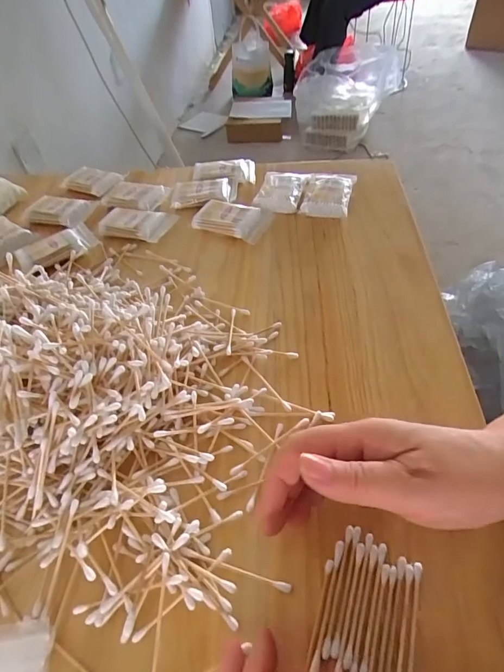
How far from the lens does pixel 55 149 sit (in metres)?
1.225

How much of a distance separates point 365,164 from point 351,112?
1194mm

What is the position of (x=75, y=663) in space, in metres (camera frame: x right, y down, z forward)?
(-0.101, 0.187, 0.231)

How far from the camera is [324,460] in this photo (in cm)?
21.1

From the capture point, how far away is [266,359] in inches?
14.31

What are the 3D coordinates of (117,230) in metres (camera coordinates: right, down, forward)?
(-0.168, -0.132, 0.503)

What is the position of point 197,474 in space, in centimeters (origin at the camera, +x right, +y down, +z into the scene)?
(-3.9, 10.0, 29.1)

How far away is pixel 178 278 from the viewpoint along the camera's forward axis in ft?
1.472

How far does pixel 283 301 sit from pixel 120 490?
9.18 inches

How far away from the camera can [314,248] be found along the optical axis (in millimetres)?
481

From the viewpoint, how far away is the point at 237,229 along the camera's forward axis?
0.495 metres

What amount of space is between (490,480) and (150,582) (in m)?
0.202

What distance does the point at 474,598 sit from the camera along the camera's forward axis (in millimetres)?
237

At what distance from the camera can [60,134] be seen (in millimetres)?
1176

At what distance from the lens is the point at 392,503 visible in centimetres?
19.8

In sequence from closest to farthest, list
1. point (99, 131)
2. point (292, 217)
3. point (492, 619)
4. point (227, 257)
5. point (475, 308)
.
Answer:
point (492, 619), point (227, 257), point (292, 217), point (475, 308), point (99, 131)

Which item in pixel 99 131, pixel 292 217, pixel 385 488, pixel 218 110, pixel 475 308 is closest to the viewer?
pixel 385 488

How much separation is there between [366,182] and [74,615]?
549mm

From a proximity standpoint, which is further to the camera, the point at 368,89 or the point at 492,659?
the point at 368,89

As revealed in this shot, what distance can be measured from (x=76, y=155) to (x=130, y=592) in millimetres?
1288

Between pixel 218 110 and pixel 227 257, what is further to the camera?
pixel 218 110

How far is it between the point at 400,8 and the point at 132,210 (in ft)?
8.109

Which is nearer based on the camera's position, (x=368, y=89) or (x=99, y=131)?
(x=99, y=131)
